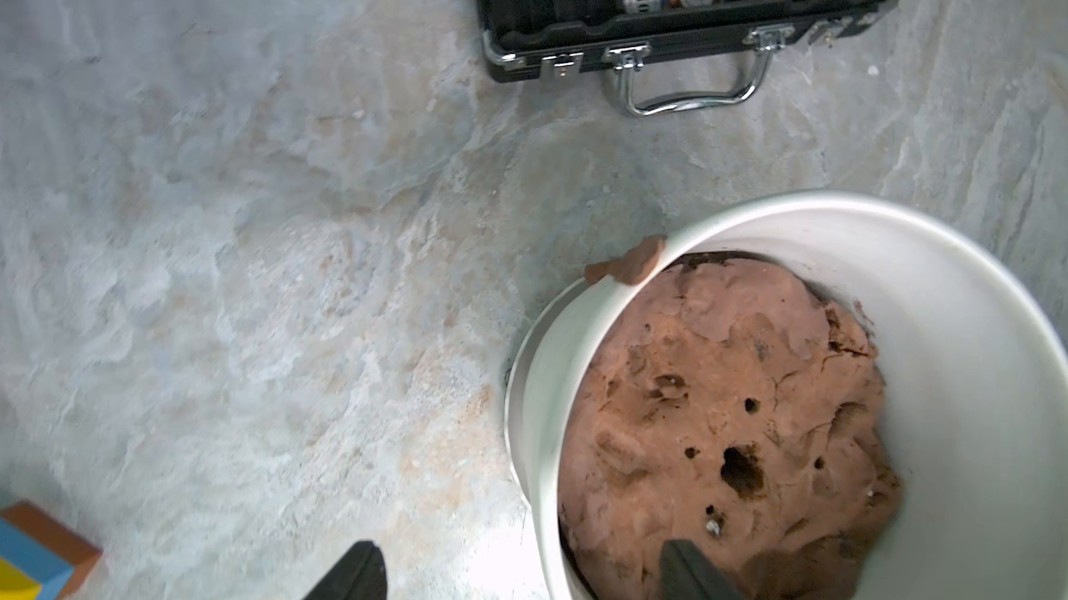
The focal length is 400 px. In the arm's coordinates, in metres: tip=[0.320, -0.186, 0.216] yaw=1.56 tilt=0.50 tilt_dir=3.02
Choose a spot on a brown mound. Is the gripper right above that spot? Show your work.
Brown mound: at (730, 404)
Where the gripper would land: (507, 412)
Offset right in the picture ~ 0.106 m
Offset up in the picture ~ 0.021 m
Picture right, in the arm's axes = (cos(yaw), sin(yaw)) = (cos(1.56), sin(1.56)) = (0.011, 1.000)
Picture up, in the arm's axes = (-sin(yaw), cos(yaw)) = (-1.000, 0.011)
Move = offset right * picture right + offset up * picture up = 0.106 * (0.011, 1.000) + 0.021 * (-1.000, 0.011) = (-0.020, 0.106) m
Target = tip + move = (0.320, -0.186) + (-0.020, 0.106) = (0.300, -0.080) m
Distance to move = sqrt((-0.020)**2 + 0.106**2) = 0.108 m
Lined up (within 0.02 m)? 0.108 >= 0.02, so no
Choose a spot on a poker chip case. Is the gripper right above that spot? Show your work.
Poker chip case: at (667, 39)
Where the gripper would land: (507, 412)
Offset right in the picture ~ 0.110 m
Offset up in the picture ~ 0.247 m
Picture right, in the arm's axes = (cos(yaw), sin(yaw)) = (cos(1.56), sin(1.56)) = (0.011, 1.000)
Picture up, in the arm's axes = (-sin(yaw), cos(yaw)) = (-1.000, 0.011)
Move = offset right * picture right + offset up * picture up = 0.110 * (0.011, 1.000) + 0.247 * (-1.000, 0.011) = (-0.246, 0.113) m
Target = tip + move = (0.320, -0.186) + (-0.246, 0.113) = (0.074, -0.073) m
Distance to move = sqrt((-0.246)**2 + 0.113**2) = 0.271 m
Lined up (within 0.02 m)? 0.271 >= 0.02, so no
